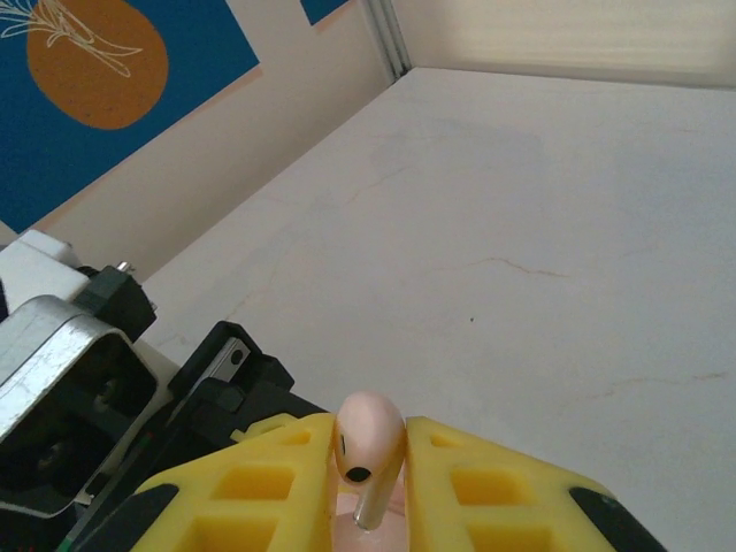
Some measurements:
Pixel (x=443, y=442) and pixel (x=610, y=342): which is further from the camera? pixel (x=610, y=342)
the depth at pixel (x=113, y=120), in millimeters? 595
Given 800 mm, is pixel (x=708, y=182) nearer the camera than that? yes
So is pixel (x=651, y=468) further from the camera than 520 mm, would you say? no
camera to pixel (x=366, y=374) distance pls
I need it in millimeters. 383
